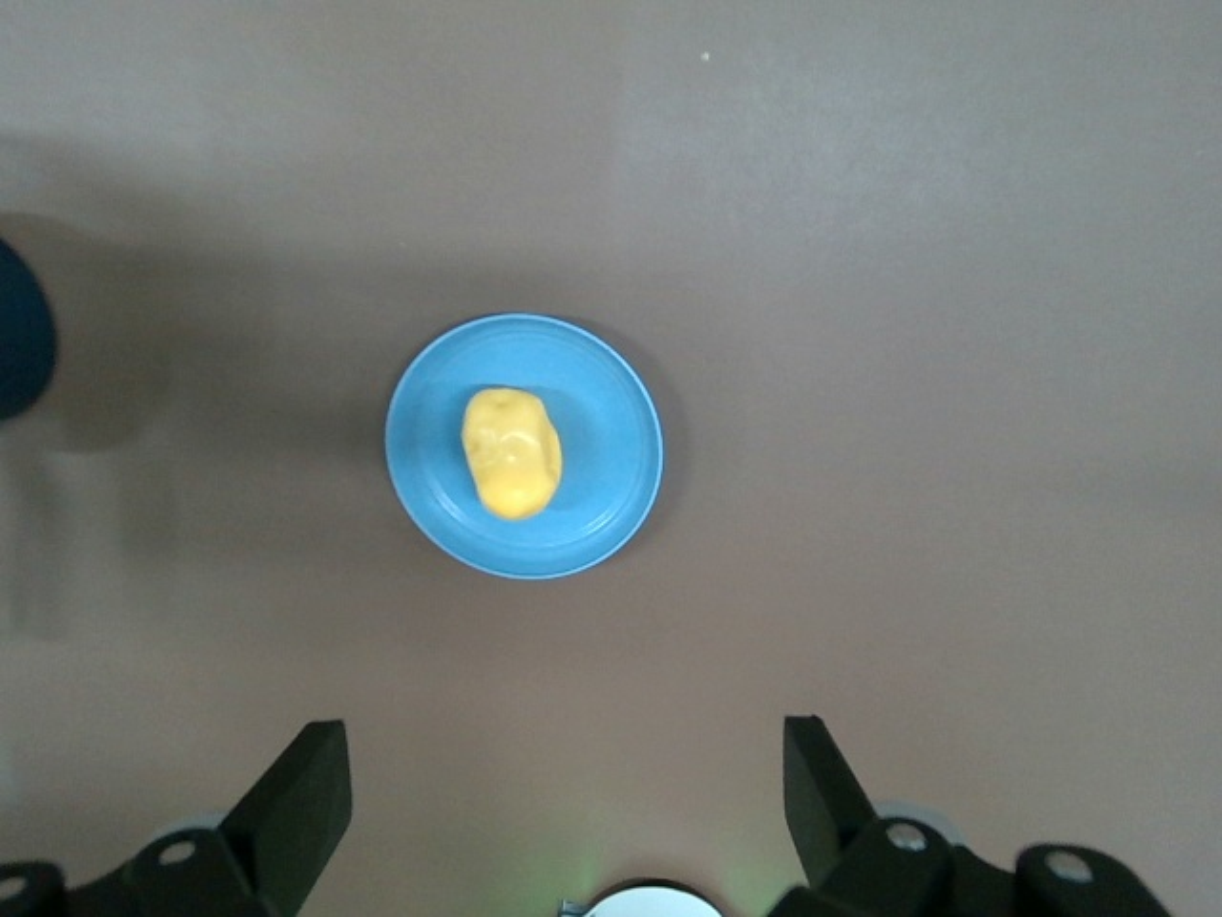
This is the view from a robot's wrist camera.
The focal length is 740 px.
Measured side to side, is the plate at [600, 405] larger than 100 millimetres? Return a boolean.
true

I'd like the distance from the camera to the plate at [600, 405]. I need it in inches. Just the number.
20.8

